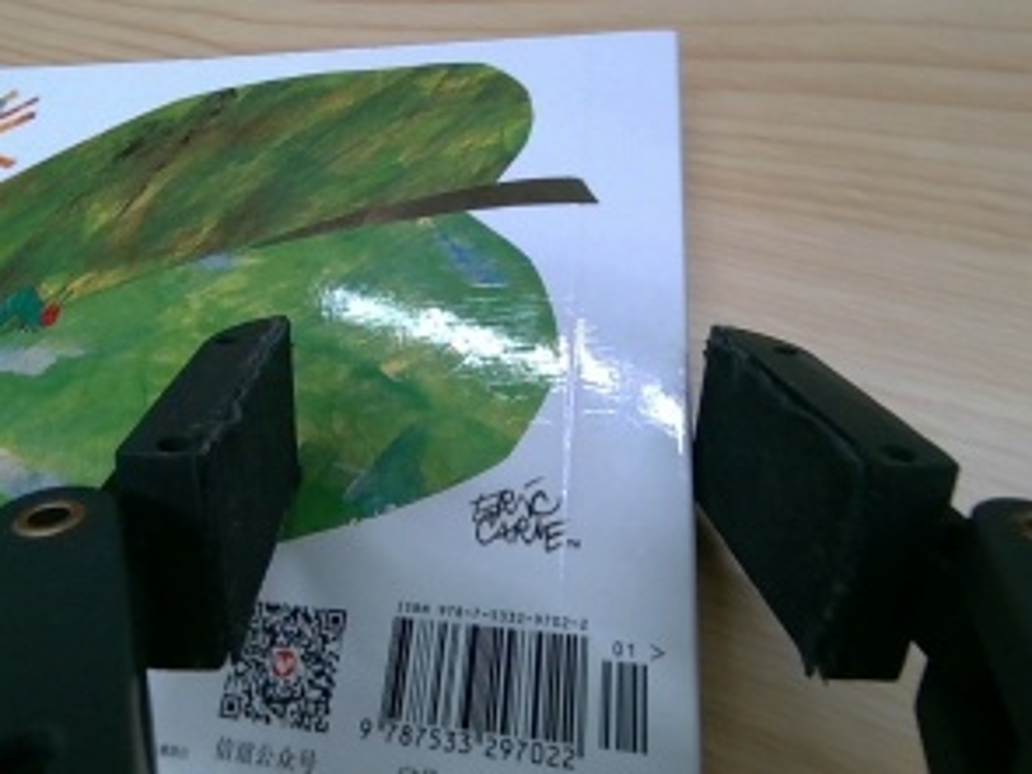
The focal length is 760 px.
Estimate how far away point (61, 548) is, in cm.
6.1
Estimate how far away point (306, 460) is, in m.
0.101
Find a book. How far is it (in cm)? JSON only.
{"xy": [29, 222], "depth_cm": 15.5}
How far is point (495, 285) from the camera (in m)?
0.113
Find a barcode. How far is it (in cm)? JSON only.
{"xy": [481, 677], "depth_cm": 8.5}
